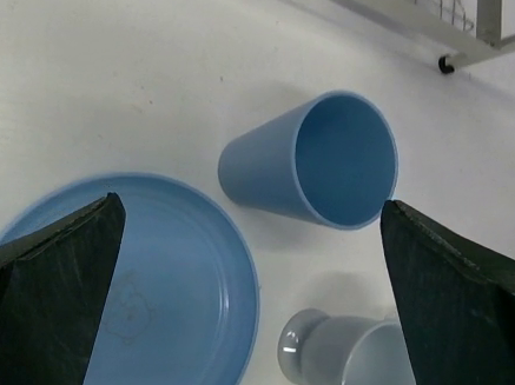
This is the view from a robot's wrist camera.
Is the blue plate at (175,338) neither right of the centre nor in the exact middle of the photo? yes
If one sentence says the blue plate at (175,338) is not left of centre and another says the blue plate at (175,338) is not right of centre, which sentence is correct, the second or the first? the second
